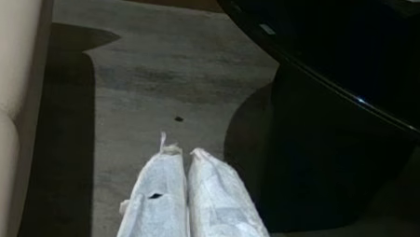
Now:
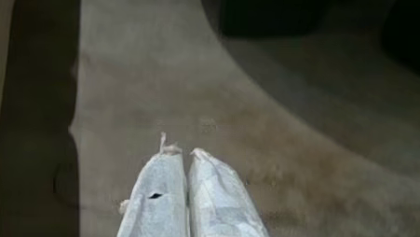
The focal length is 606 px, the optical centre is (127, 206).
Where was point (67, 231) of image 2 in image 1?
out of view
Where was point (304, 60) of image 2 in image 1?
out of view
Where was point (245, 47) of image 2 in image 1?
out of view
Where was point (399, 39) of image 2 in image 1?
out of view
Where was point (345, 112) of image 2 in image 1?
out of view
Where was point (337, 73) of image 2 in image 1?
out of view
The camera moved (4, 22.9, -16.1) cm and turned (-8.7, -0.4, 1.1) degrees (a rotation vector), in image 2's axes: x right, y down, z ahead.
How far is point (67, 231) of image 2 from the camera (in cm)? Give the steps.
Match in image 1: out of view, so can't triangulate
Depth by eye ≈ 90.6 cm
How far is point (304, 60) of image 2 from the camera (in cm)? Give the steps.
Match in image 1: out of view, so can't triangulate
Depth by eye ≈ 125.9 cm
